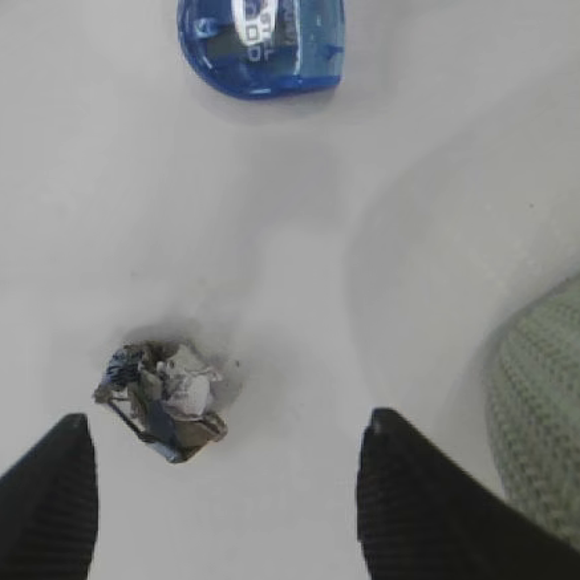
Current distance from fingertips to the crumpled paper at (165, 400) in m?
Answer: 0.063 m
